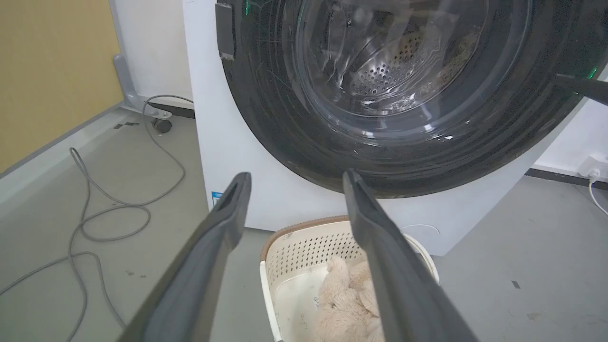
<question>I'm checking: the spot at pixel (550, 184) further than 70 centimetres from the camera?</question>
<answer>yep</answer>
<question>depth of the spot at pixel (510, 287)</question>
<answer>Roughly 60.4 centimetres from the viewpoint.</answer>
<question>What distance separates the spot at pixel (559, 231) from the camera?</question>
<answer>Close to 79.6 centimetres.</answer>
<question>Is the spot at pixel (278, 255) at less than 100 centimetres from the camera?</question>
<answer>yep</answer>
